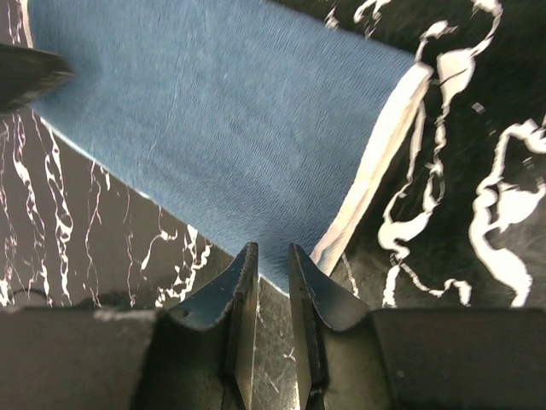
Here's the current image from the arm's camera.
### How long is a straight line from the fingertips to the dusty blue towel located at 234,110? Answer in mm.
77

